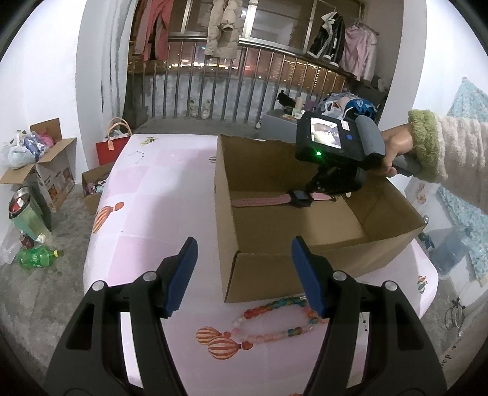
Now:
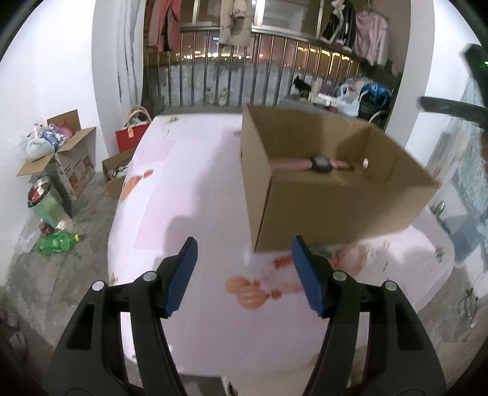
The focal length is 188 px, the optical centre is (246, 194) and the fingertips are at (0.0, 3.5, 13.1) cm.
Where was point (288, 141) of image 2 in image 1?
[265, 174]
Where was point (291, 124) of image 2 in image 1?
[269, 156]
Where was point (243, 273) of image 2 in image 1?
[214, 324]
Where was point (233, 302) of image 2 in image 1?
[205, 351]
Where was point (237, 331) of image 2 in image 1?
[210, 377]
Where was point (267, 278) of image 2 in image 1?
[237, 329]
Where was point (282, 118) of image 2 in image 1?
[260, 151]
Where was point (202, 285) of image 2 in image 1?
[175, 330]
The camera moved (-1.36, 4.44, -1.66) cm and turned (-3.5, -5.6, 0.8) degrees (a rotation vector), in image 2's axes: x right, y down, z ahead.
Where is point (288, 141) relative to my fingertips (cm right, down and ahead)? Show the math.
Match in image 1: (265, 174)
Lens distortion: too large to triangulate
Depth ≈ 34.4 cm
Right of the camera ≈ 8.1 cm
Down from the camera ≈ -10.2 cm
Offset = (right, down, depth) - fingertips = (8.1, -10.2, 34.4) - (0.0, 3.5, 13.1) = (8.1, -13.7, 21.3) cm
Is that point where the fingertips would close? no
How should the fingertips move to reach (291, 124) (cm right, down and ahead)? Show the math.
Match in image 1: (269, 156)
Lens distortion: too large to triangulate
Depth ≈ 32.2 cm
Right of the camera ≈ 8.4 cm
Down from the camera ≈ -12.9 cm
Offset = (right, down, depth) - fingertips = (8.4, -12.9, 32.2) - (0.0, 3.5, 13.1) = (8.4, -16.4, 19.1) cm
Is that point where the fingertips would close? no
